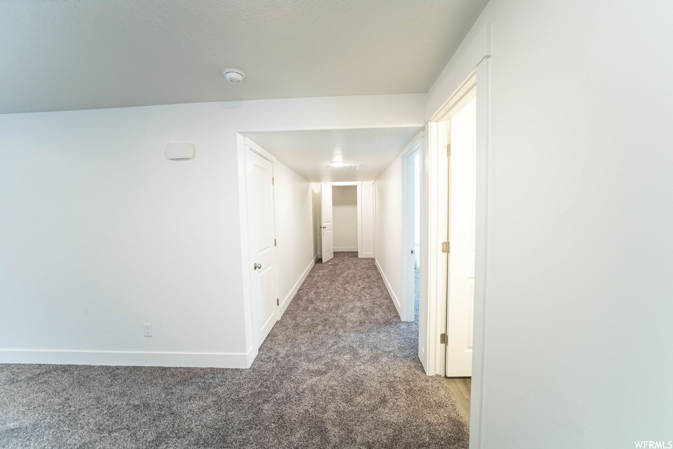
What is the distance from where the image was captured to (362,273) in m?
4.79

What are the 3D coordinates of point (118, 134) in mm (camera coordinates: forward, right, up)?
(2002, -1924, 792)

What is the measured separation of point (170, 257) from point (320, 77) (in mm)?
1976

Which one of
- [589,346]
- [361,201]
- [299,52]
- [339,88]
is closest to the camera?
[589,346]

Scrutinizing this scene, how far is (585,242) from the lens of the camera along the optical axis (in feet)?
2.02

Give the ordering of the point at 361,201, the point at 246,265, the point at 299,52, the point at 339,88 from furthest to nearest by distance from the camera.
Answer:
the point at 361,201 → the point at 246,265 → the point at 339,88 → the point at 299,52

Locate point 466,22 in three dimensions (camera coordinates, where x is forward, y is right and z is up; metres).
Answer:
(1.12, 0.64, 0.99)

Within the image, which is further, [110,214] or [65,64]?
[110,214]

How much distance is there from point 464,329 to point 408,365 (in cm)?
59

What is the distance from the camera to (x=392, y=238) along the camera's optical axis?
3.46 meters

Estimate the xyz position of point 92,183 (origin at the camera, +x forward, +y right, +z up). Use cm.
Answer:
(203, -219, 37)

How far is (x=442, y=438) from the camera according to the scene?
4.56 ft

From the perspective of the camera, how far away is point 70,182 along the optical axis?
6.68ft

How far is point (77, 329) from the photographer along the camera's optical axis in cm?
212

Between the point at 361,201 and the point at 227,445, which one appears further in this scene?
the point at 361,201

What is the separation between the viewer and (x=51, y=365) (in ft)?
6.93

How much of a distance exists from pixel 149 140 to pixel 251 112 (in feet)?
3.12

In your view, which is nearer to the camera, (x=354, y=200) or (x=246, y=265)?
(x=246, y=265)

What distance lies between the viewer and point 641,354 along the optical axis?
503mm

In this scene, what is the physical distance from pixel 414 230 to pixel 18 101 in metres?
3.79

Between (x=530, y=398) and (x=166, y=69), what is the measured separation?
248 centimetres

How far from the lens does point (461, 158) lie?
1.78 m

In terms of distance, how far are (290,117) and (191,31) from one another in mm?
832
